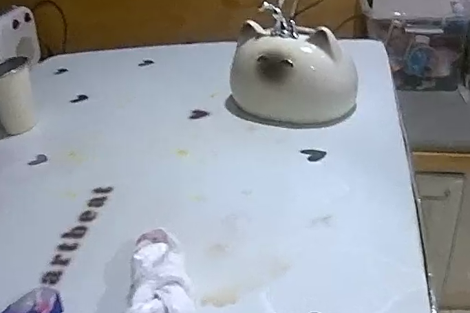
Imagine wiping the image blank with a sideways stroke beginning at the right border. Does the bag @ (x=162, y=307) vanish ahead of the centre point?
no
If the camera turned toward the bag @ (x=162, y=307) and badly overshot, from which edge of the view would the bag @ (x=162, y=307) leave, right or left?
right
